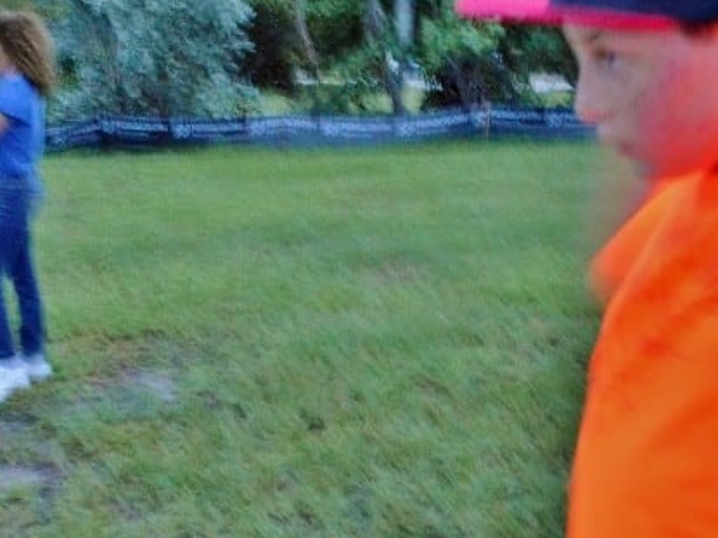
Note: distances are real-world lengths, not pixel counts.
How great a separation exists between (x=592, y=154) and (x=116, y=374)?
370 centimetres

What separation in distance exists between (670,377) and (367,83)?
51.0ft

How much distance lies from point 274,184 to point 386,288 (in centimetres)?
463

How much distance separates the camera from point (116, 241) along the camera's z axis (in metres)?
7.68

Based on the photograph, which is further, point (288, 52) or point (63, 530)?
point (288, 52)

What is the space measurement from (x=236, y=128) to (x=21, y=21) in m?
9.92

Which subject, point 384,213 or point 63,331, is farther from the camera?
point 384,213

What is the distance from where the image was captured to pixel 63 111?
15.9m

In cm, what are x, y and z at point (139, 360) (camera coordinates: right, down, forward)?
(-97, 41, 490)

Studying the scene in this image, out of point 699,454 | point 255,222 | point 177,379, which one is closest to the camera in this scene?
point 699,454

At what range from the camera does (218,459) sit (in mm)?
3692

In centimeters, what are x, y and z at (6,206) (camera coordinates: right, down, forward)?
(-138, -25, 433)

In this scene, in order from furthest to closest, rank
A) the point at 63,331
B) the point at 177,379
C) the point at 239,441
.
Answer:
the point at 63,331 > the point at 177,379 > the point at 239,441

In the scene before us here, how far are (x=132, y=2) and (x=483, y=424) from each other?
13.2m

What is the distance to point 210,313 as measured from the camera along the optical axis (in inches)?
219

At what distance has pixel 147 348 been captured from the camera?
5066mm

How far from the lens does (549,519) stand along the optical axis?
3.04 m

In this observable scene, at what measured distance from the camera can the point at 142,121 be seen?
46.4 ft

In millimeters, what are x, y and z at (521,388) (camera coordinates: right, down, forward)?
(628, 460, 4151)

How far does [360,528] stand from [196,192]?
713cm

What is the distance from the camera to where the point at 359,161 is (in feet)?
39.6

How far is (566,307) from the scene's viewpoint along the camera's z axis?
17.2 ft
